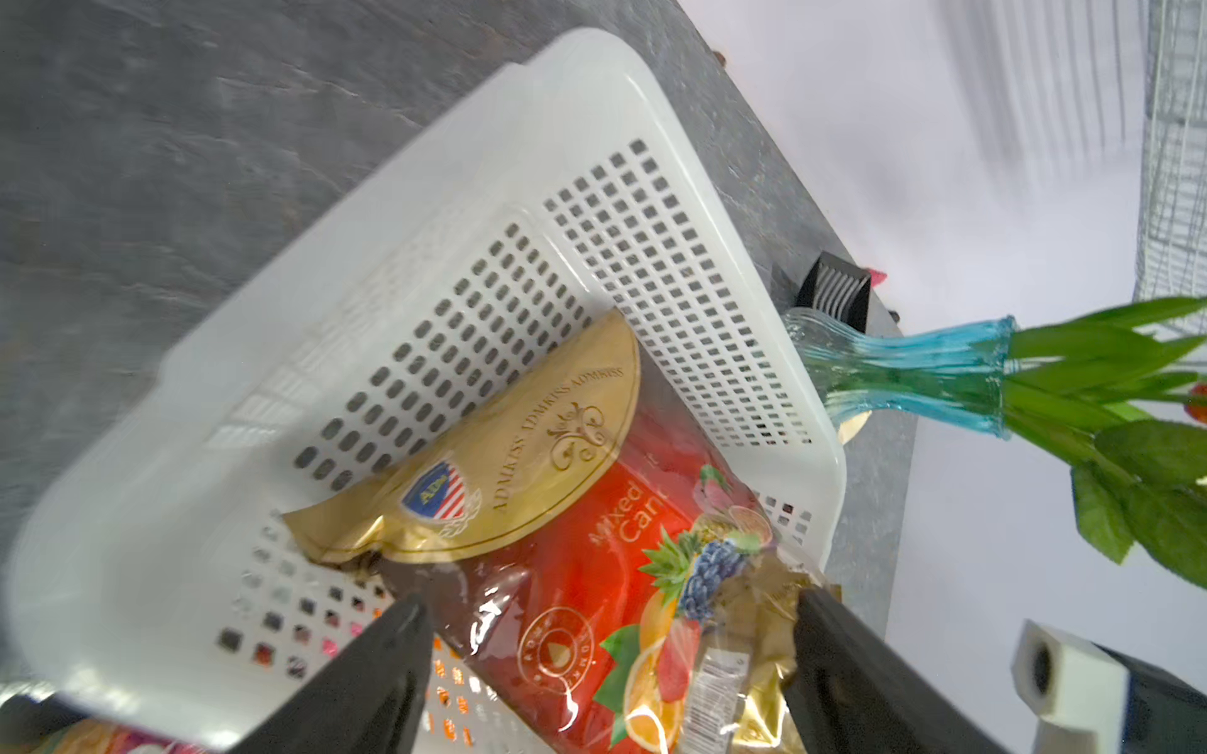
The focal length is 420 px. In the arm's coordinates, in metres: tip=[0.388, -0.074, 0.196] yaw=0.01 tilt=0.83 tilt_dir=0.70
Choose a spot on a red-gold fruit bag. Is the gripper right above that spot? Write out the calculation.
Red-gold fruit bag: pixel (576, 532)
Spot straight below the gripper: (432, 499)
Offset right in the image ≈ 0.051 m
Offset up in the image ≈ -0.015 m
Image right, in the arm's axes = (cos(yaw), sin(yaw)) = (cos(0.01), sin(0.01)) = (1.000, 0.010)
Image up, in the arm's axes = (-sin(yaw), cos(yaw)) = (-0.010, 1.000)
Move = offset right × image right + offset up × image up = 0.051 × (1.000, 0.010) + (-0.015) × (-0.010, 1.000) = (0.051, -0.014) m
New position = tip + move = (0.388, -0.074) + (0.051, -0.014) = (0.439, -0.088) m
Distance to move = √(0.051² + (-0.014)²) = 0.053 m
Lined up (within 0.02 m)? 0.053 ≥ 0.02, so no
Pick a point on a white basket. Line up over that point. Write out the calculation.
White basket: pixel (547, 213)
Spot straight below the gripper: (432, 499)
Offset right in the image ≈ 0.072 m
Offset up in the image ≈ 0.143 m
Image right, in the arm's axes = (cos(yaw), sin(yaw)) = (cos(0.01), sin(0.01)) = (1.000, 0.010)
Image up, in the arm's axes = (-sin(yaw), cos(yaw)) = (-0.010, 1.000)
Move = offset right × image right + offset up × image up = 0.072 × (1.000, 0.010) + 0.143 × (-0.010, 1.000) = (0.071, 0.144) m
New position = tip + move = (0.388, -0.074) + (0.071, 0.144) = (0.459, 0.070) m
Distance to move = √(0.071² + 0.144²) = 0.161 m
Lined up to begin with (within 0.02 m)? 0.161 ≥ 0.02, so no
